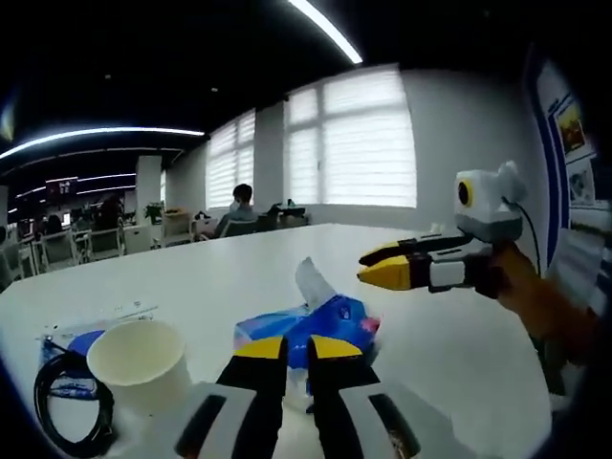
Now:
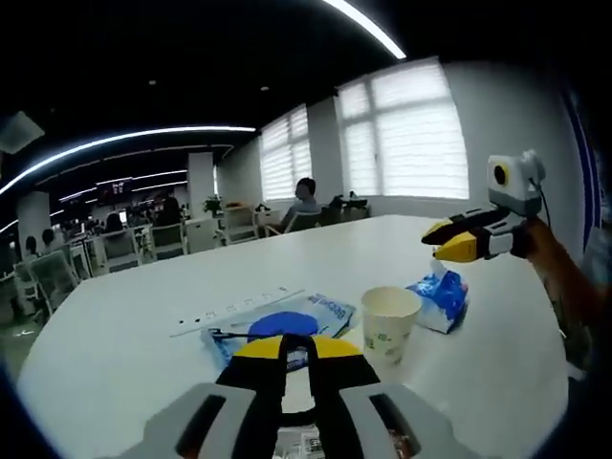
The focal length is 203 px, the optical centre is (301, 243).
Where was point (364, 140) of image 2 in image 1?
[310, 146]
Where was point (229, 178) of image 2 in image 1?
[177, 183]
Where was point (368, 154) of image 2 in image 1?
[312, 161]
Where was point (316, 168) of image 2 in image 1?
[258, 175]
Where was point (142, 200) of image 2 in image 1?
[93, 202]
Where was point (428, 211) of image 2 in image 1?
[369, 220]
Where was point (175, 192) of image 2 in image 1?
[126, 196]
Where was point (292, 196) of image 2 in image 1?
[231, 204]
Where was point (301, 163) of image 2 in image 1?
[244, 170]
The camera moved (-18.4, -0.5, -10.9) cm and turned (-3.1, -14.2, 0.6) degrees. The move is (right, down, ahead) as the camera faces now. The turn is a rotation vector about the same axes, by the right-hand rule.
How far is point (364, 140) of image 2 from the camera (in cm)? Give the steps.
In image 1: (310, 146)
Lens distortion: too large to triangulate
Depth by eye ≈ 241.0 cm
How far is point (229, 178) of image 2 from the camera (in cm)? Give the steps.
In image 1: (177, 183)
Lens distortion: too large to triangulate
Depth by eye ≈ 571.9 cm
